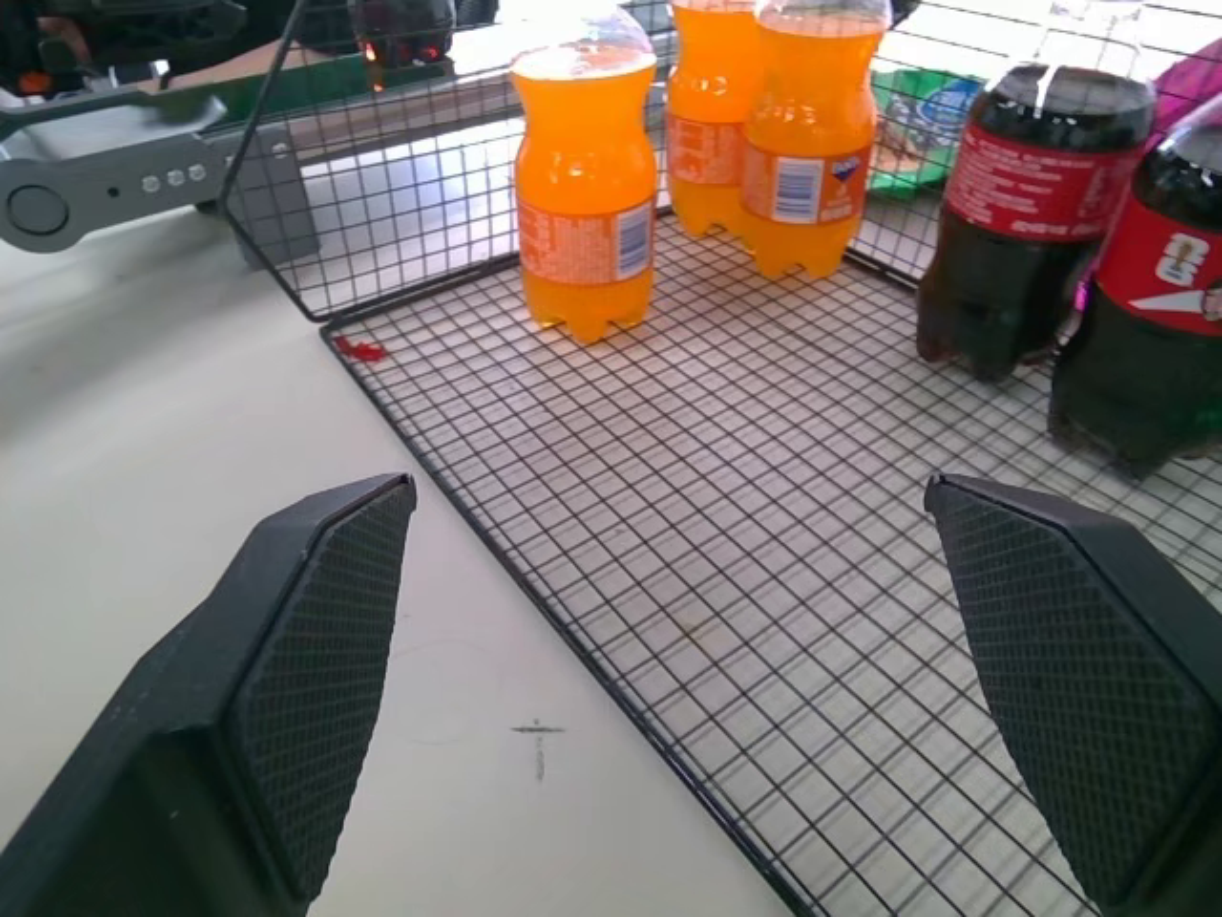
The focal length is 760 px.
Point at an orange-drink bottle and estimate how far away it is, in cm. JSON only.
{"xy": [587, 170], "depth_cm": 30.1}
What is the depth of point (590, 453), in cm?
30.2
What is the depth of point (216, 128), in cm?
37.7
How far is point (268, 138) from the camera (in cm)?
38.5
